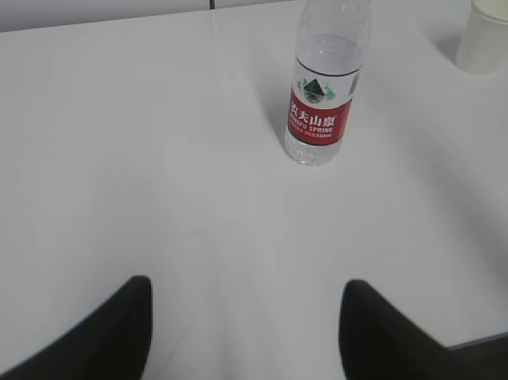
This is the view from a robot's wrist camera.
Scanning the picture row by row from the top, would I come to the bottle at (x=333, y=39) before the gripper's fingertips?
yes
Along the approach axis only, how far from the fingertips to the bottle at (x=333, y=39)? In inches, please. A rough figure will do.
10
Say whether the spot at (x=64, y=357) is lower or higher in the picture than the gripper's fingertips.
lower
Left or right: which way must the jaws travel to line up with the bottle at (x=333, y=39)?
right
